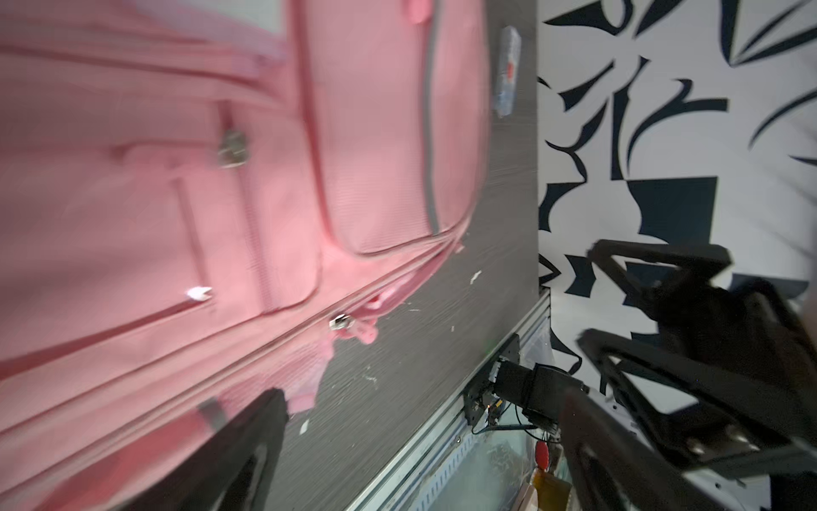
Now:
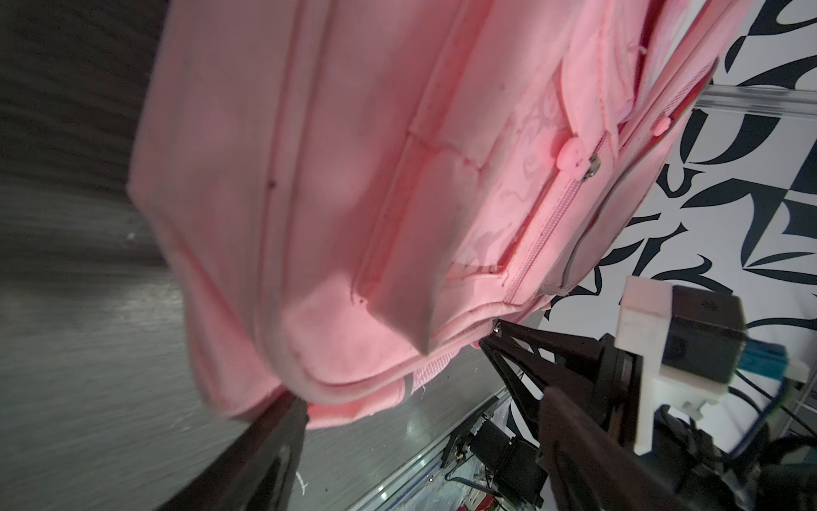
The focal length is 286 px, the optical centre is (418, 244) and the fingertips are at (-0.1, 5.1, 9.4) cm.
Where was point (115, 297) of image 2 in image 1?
out of view
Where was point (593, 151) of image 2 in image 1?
[223, 130]
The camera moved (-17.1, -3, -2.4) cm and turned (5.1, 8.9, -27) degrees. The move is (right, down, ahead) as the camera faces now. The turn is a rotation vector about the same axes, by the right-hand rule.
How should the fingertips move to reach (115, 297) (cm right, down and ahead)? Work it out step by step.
In image 1: out of view, so can't triangulate
Depth ~ 9.3 cm
Right of the camera = (x - centre x) * depth / focal length = (115 - 418) * 9.3 / 286 = -9.9 cm
Down from the camera = (y - centre y) * depth / focal length = (297 - 244) * 9.3 / 286 = 1.7 cm
From the fingertips = (right, down, depth) - fingertips = (-9.9, 1.7, 9.3) - (-0.1, 5.1, 9.4) = (-9.8, -3.4, -0.1) cm
Is that point where the fingertips would close? no
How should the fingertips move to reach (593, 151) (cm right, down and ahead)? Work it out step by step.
In image 1: (223, 130)
Lens distortion: small
Corrected for the turn = (223, 130) rotated by (-5.1, -8.9, 27) degrees = (239, 57)
Parallax in x = 239 - 593 = -354 px
Pixels from centre = 239 - 418 = -179 px
Depth = (focal length * move right - pixels from centre * move ahead) / parallax = (286 * (-17.1) - (-179) * (-2.4)) / (-354) = (-4890.6 - 429.6) / (-354) = -5320.2 / (-354) = 15.0 cm
Right of the camera ~ 9.2 cm
Down from the camera ~ -4.6 cm
From the fingertips = (right, down, depth) - fingertips = (9.2, -4.6, 15.0) - (-0.1, 5.1, 9.4) = (9.3, -9.7, 5.6) cm
Is that point where the fingertips would close? no
